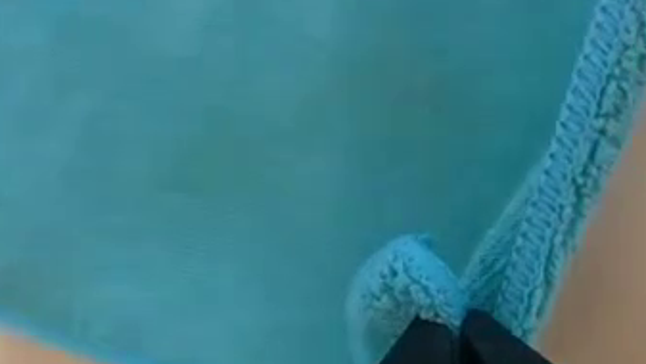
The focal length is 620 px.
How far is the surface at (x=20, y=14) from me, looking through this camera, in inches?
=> 7.2
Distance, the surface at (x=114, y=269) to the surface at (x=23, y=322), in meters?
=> 0.033
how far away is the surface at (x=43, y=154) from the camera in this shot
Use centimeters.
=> 17.8
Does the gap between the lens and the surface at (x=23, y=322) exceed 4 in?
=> Yes
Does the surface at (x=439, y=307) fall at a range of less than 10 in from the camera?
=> Yes
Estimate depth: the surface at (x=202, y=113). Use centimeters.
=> 16.4
